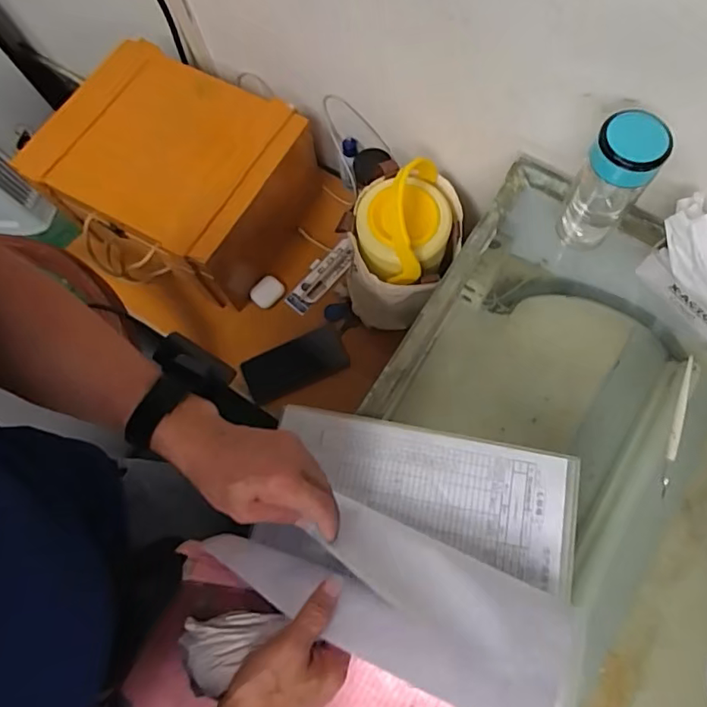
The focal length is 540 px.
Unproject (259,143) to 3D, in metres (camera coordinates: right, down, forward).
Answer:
(-0.141, -0.317, 0.799)

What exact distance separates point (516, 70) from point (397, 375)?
34.9 cm

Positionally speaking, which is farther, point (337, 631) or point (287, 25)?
point (287, 25)

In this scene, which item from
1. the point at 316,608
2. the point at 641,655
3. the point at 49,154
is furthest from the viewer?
the point at 49,154

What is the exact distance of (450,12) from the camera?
554mm

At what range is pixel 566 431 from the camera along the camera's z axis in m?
0.745

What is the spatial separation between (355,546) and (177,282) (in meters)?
0.619

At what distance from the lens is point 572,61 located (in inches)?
19.33

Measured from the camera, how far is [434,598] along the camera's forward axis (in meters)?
0.447

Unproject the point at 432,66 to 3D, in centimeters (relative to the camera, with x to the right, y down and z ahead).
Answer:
(9.9, -36.1, 64.1)

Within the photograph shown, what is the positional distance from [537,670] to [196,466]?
0.299 meters

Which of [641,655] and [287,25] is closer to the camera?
[641,655]

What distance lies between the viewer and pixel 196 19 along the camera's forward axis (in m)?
0.853

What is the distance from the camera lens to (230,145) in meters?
0.809

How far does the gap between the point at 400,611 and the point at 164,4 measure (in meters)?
0.944

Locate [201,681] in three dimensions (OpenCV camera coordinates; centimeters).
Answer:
(-11.4, 24.8, 43.9)

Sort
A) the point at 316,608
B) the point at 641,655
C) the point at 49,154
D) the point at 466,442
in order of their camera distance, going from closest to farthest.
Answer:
the point at 316,608 < the point at 466,442 < the point at 641,655 < the point at 49,154

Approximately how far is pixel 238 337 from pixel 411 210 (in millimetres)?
380

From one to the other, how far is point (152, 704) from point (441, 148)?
706mm

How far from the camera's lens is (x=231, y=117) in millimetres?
813

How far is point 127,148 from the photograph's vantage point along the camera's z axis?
0.845m

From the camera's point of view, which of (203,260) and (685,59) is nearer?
(685,59)

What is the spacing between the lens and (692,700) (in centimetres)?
63.1
